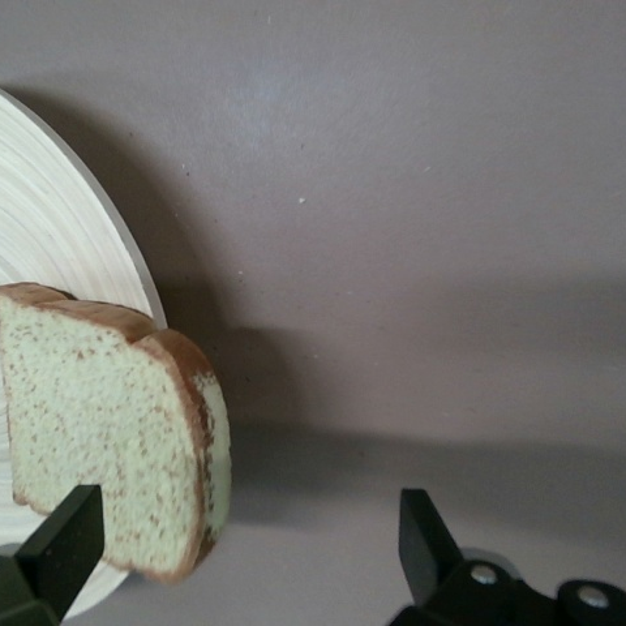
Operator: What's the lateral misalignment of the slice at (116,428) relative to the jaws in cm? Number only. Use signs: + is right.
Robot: -5.8
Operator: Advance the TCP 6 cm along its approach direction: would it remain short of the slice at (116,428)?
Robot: No
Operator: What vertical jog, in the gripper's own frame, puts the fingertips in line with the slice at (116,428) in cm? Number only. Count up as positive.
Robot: 1.0
